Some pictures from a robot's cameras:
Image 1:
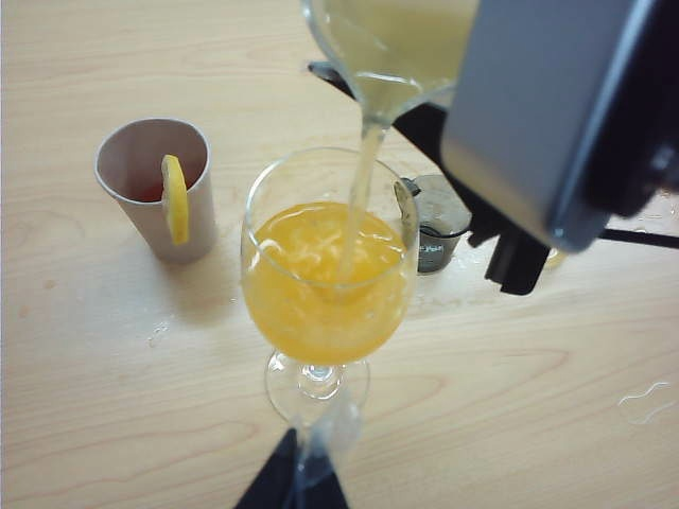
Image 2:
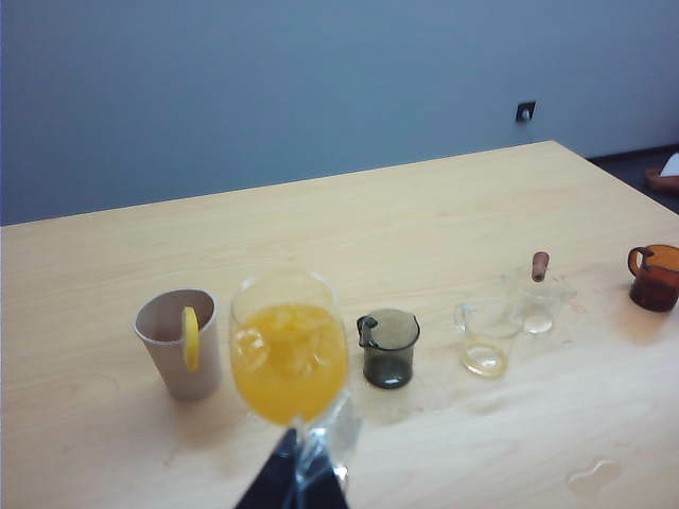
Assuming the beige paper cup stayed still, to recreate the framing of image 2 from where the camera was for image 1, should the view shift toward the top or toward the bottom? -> toward the top
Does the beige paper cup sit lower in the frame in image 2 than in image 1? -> yes
